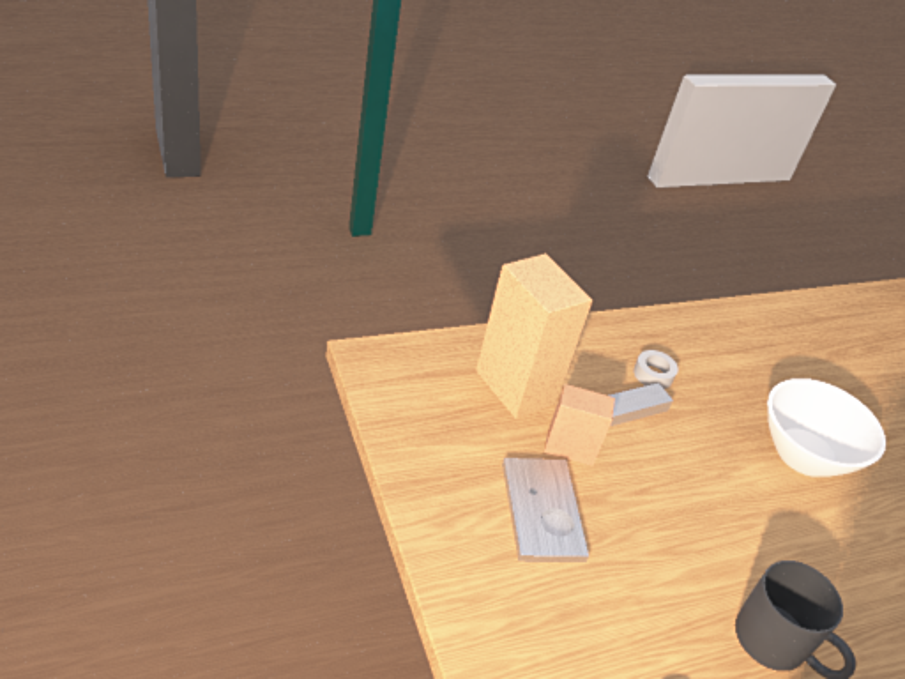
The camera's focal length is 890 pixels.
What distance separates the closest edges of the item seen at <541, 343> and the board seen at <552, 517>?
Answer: Around 69 mm
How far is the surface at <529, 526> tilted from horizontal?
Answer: Around 0 deg
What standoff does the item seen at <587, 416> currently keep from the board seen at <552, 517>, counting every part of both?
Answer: Around 12 mm
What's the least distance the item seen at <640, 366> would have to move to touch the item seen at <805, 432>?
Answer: Around 115 mm
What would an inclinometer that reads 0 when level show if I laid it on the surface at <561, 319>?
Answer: Around 89 deg
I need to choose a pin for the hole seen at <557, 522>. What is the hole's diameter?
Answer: Around 36 mm
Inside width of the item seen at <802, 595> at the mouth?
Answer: Around 73 mm
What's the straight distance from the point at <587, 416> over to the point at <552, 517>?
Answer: Around 114 mm
